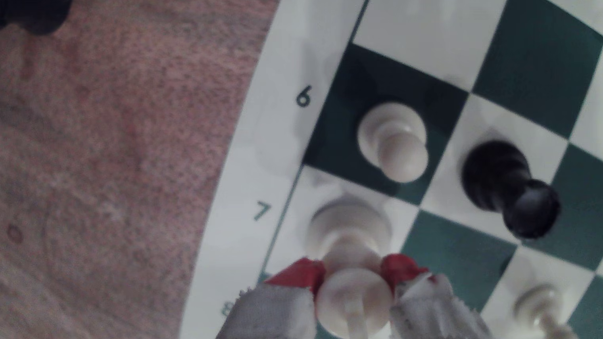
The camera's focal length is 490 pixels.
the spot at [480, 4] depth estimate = 127 mm
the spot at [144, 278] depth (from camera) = 161 mm
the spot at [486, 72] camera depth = 132 mm
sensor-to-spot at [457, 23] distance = 129 mm
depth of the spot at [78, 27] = 138 mm
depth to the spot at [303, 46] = 135 mm
